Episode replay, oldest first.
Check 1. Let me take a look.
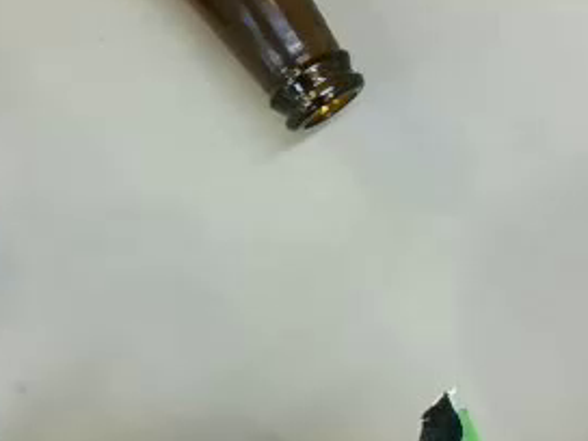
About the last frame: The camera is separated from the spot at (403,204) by 0.245 m.
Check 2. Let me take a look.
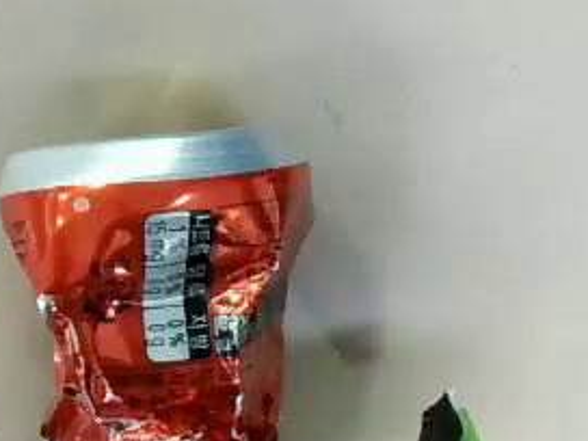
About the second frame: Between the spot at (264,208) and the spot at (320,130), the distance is 0.044 m.
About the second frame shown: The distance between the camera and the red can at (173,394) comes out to 0.118 m.
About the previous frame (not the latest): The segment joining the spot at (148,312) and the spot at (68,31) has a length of 0.097 m.
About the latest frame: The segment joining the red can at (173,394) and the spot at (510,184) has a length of 0.086 m.
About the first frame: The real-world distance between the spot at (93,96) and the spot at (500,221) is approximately 0.136 m.
